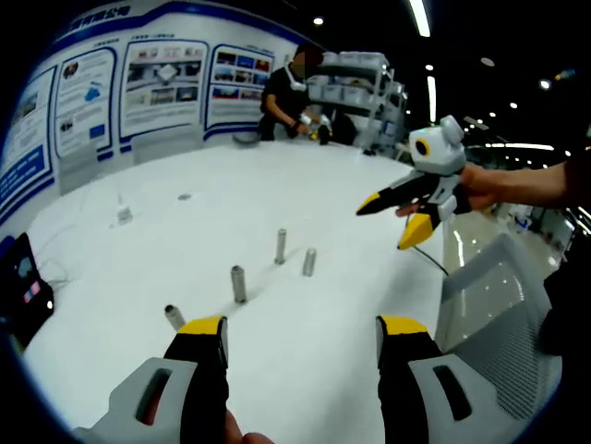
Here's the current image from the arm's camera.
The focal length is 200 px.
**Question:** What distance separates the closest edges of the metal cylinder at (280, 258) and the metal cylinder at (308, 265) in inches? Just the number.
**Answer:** 1.1

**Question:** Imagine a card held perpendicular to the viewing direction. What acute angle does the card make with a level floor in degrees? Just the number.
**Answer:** 59

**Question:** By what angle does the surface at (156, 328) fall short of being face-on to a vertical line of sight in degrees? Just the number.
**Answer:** 0

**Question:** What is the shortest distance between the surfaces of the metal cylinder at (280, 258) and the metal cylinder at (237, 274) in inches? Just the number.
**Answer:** 3.2

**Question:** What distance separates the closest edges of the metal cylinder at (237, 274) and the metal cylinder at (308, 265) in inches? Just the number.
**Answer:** 3.6

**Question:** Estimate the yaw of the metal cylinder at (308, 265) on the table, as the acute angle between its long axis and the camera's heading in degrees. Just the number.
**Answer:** 4

